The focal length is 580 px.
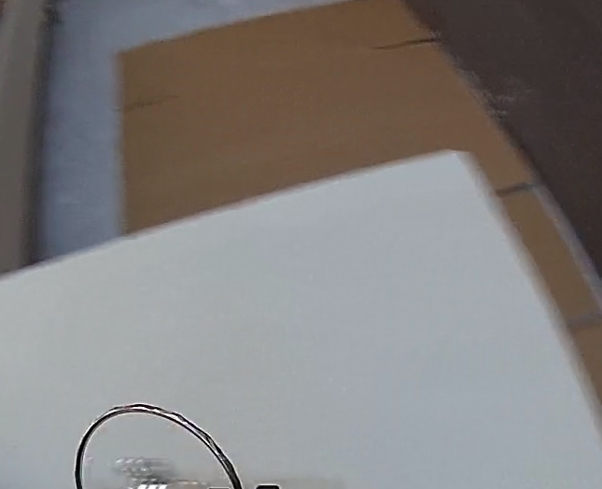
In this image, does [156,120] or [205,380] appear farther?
[156,120]

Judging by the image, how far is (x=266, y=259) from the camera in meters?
0.304

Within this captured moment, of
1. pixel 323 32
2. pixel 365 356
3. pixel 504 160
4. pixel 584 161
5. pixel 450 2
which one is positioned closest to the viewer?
pixel 365 356

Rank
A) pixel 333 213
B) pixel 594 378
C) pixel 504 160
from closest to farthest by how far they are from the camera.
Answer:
1. pixel 333 213
2. pixel 594 378
3. pixel 504 160

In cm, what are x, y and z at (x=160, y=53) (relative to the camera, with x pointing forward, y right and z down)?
(126.1, -31.1, -45.3)

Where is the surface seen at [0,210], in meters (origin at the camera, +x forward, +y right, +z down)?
(0.727, -0.414, -0.062)

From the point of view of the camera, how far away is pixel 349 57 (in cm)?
116.2

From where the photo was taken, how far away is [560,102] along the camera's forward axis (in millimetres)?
779

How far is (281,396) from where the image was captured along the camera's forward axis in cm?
25.6

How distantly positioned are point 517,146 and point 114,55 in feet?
3.021

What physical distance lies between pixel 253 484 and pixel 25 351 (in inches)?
5.86

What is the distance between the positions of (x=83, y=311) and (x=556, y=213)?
2.563 ft

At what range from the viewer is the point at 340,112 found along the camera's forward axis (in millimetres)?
1052

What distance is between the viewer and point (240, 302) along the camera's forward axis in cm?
28.9

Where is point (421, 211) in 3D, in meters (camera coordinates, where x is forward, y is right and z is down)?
(0.312, 0.066, -0.019)

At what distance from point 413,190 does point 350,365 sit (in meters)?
0.112

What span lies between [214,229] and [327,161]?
67.4cm

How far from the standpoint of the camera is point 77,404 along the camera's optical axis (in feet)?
0.861

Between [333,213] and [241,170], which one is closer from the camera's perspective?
[333,213]

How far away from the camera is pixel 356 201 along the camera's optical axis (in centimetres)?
32.2

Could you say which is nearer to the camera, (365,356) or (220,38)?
(365,356)

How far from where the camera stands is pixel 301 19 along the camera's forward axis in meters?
1.281

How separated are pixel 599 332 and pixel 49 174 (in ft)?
3.274
